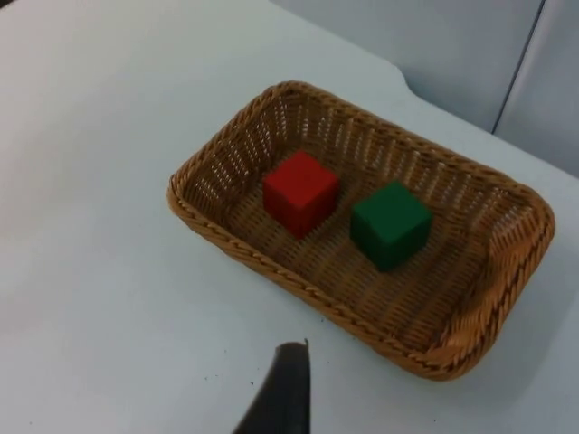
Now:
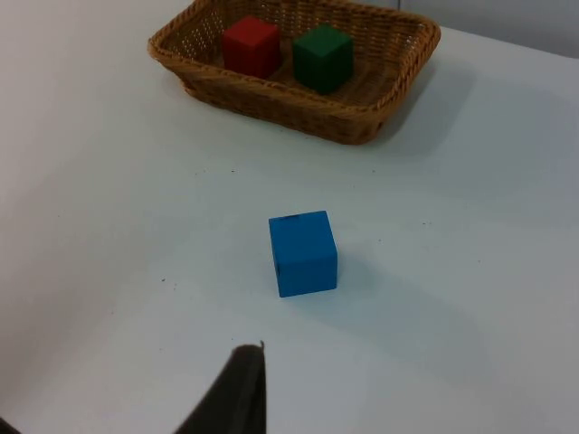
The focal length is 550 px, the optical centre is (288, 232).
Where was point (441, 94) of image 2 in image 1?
[539, 290]
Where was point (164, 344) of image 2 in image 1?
out of view
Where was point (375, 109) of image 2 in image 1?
[451, 368]
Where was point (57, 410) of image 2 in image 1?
out of view
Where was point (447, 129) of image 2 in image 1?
[540, 358]
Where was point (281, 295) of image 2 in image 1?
out of view
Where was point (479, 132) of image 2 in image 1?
out of view
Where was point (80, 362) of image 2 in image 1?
out of view
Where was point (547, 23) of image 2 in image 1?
out of view
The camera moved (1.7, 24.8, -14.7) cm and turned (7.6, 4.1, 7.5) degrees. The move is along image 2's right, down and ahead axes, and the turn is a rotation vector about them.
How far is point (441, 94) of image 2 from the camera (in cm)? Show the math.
Same point in image 1: (539, 290)
Lens distortion: small
Without the rotation = (539, 290) rotated by (-7.6, -4.1, -7.5) degrees = (507, 331)
Disparity in y = 331 - 94 = 237 px
Pixels from centre = 331 - 232 = 99 px
Depth = (focal length * move down - pixels from centre * move ahead) / disparity = (550 * 24.8 - 99 * (-14.7)) / 237 = (13640 - (-1455.3)) / 237 = 15095.3 / 237 = 63.7 cm
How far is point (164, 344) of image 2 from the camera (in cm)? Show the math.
Same point in image 1: out of view, so can't triangulate
Estimated depth: about 44.4 cm
